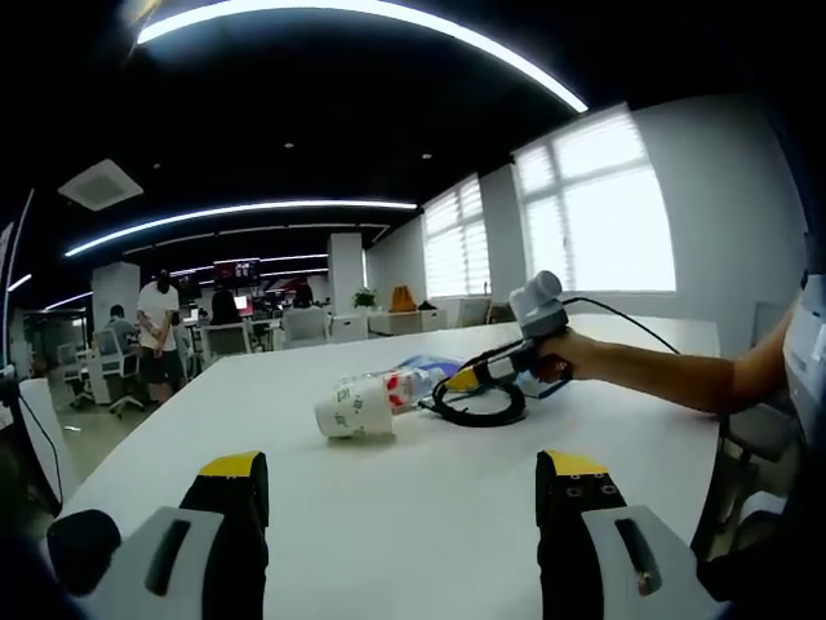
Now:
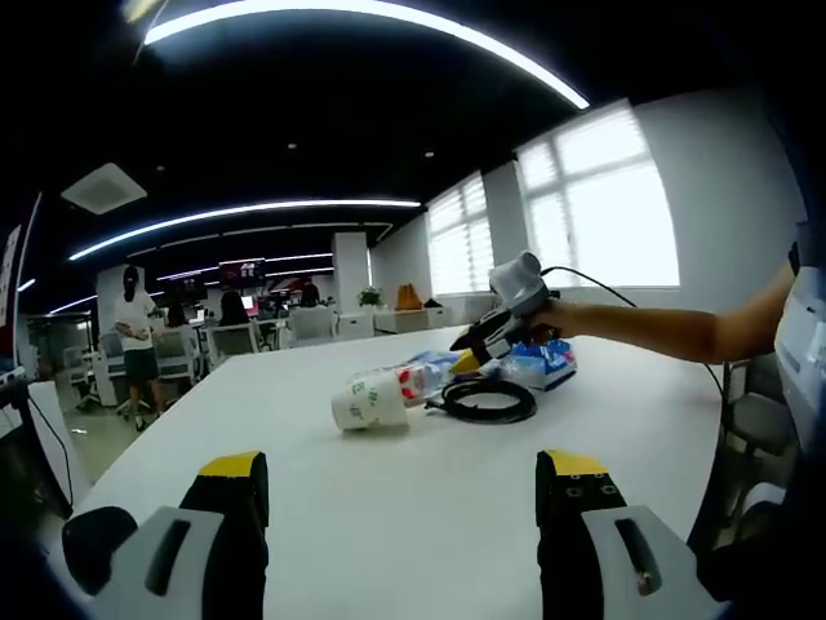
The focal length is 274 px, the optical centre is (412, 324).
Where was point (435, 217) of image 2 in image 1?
[431, 219]
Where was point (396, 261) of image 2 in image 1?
[392, 263]
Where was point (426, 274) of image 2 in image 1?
[421, 276]
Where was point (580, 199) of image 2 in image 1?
[577, 203]
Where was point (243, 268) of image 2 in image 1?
[237, 267]
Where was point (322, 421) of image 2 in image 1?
[308, 428]
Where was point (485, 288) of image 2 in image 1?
[480, 292]
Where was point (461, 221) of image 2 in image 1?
[457, 224]
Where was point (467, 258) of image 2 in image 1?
[463, 261]
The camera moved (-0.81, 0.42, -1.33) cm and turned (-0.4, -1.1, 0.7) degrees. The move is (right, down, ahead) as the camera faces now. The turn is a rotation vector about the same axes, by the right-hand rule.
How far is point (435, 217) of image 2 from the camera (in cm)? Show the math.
Match in image 1: (431, 219)
Lens distortion: small
Corrected for the turn = (431, 219) rotated by (0.4, 1.1, -0.7) degrees = (435, 216)
Shift in y = 216 - 217 = -1 px, too small to triangulate
Estimated depth: about 502.6 cm
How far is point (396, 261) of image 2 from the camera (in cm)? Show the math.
Match in image 1: (392, 263)
Lens distortion: small
Corrected for the turn = (392, 263) rotated by (0.4, 1.1, -0.7) degrees = (396, 261)
Shift in x = 396 - 396 = 0 px, too small to triangulate
Estimated depth: about 607.0 cm
